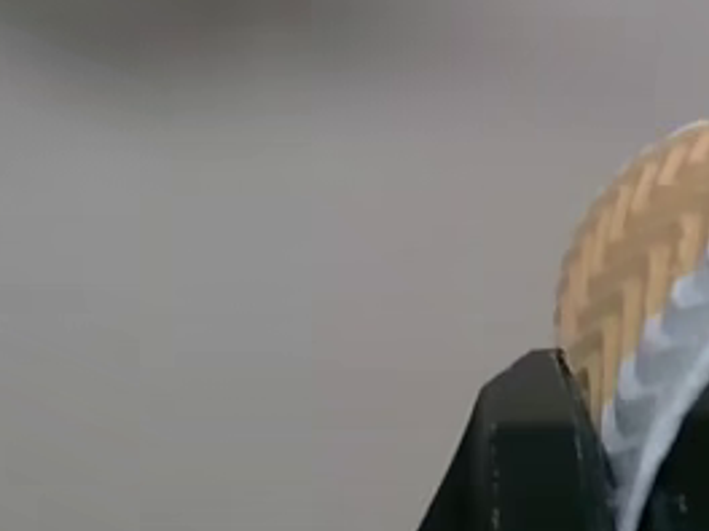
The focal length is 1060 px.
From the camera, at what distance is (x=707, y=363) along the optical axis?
0.067 m

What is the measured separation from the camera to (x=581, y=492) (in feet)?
0.215

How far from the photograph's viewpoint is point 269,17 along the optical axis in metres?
0.191

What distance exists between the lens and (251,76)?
0.624 feet

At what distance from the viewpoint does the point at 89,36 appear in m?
0.190

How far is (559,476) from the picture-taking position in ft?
0.218

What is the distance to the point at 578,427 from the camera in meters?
0.070

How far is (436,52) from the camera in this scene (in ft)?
0.625
